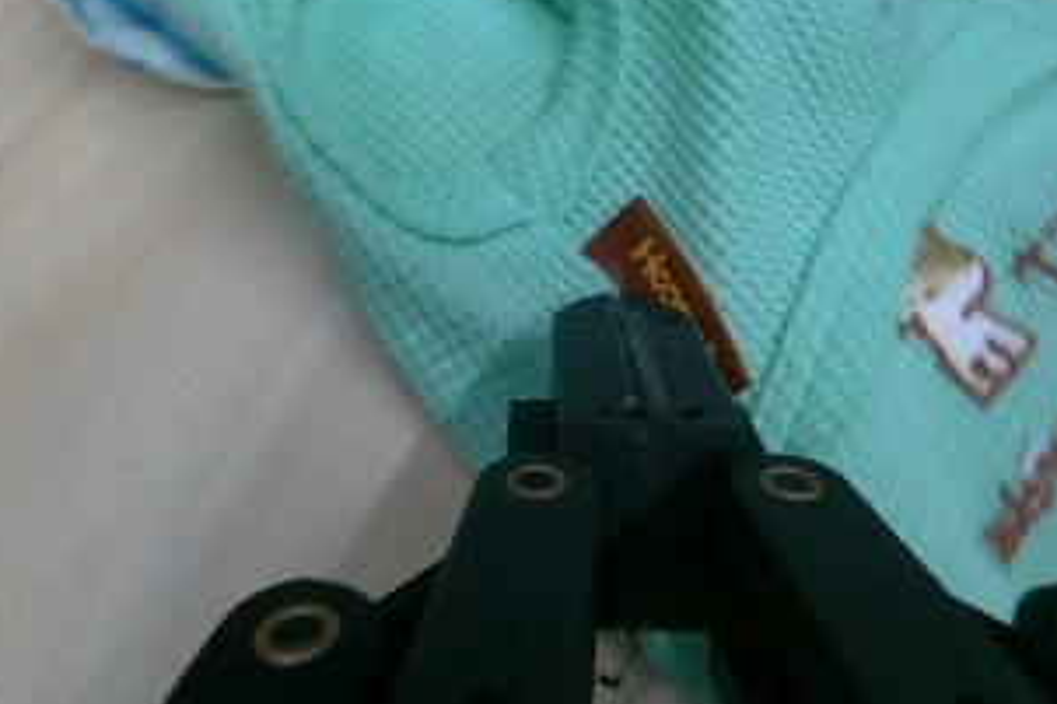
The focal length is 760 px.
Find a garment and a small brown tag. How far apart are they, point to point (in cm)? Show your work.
Garment: pixel (939, 113), depth ≈ 11.3 cm
Small brown tag: pixel (635, 250), depth ≈ 9.8 cm
Offset across the image ≈ 5.2 cm
Depth offset = 11.3 − 9.8 = 1.5 cm
Total distance = √(offset across the image² + depth offset²) = √(5.2² + 1.5²) = 5.4 cm
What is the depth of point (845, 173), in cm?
10.2
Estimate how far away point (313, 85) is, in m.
0.105
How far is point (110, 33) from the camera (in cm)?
12.6
